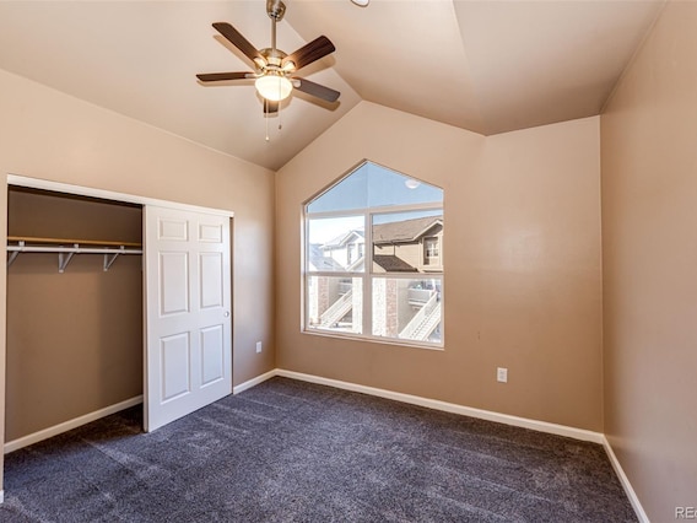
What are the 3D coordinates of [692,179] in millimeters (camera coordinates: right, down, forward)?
(1366, -323, 1236)

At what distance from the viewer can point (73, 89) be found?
2.45 metres

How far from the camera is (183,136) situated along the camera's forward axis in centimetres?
323

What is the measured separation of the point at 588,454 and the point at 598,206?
1925 mm

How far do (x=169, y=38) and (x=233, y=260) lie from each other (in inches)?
82.5

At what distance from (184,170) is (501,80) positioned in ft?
9.40

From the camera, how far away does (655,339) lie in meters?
1.59

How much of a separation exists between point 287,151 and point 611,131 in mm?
3162

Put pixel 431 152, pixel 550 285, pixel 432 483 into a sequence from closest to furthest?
pixel 432 483
pixel 550 285
pixel 431 152

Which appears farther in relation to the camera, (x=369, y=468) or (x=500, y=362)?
(x=500, y=362)

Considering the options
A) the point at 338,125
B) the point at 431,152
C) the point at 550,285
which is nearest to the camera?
the point at 550,285

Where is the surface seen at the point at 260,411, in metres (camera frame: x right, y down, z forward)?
(-0.86, 1.49, 3.27)

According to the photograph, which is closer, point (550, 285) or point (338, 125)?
point (550, 285)

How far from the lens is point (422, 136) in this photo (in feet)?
10.8

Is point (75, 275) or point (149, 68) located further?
point (75, 275)

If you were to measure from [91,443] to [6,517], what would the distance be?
2.48 ft

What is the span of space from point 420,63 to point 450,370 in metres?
2.66

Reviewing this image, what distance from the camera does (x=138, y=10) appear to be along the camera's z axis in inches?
83.6

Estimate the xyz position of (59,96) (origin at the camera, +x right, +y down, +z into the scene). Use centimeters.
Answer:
(-206, -118, 243)

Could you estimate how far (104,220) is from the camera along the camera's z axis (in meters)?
3.27

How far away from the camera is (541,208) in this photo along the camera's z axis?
275cm

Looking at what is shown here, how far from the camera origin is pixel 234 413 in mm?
3258

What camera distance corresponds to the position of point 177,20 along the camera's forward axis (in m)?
2.28
